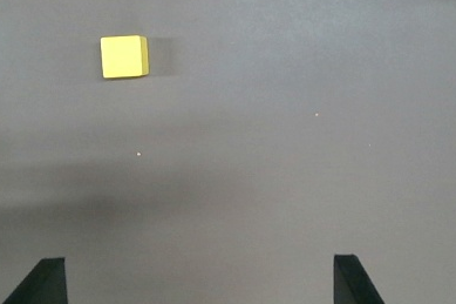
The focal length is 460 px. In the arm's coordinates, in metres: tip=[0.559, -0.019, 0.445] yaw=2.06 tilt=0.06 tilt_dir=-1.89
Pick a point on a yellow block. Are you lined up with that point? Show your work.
Yellow block: pixel (124, 53)
Spot straight below the gripper: (233, 119)
Error right in the picture ≈ -0.131 m
Error up in the picture ≈ 0.089 m
Picture right, in the arm's axes = (cos(yaw), sin(yaw)) = (cos(2.06), sin(2.06)) = (-0.470, 0.883)
Picture up, in the arm's axes = (-sin(yaw), cos(yaw)) = (-0.883, -0.470)
Move = error right × picture right + error up × picture up = -0.131 × (-0.470, 0.883) + 0.089 × (-0.883, -0.470) = (-0.017, -0.158) m
Target = tip + move = (0.559, -0.019) + (-0.017, -0.158) = (0.542, -0.177) m
Distance to move = √((-0.017)² + (-0.158)²) = 0.159 m
Lined up (within 0.02 m)? 0.159 ≥ 0.02, so no
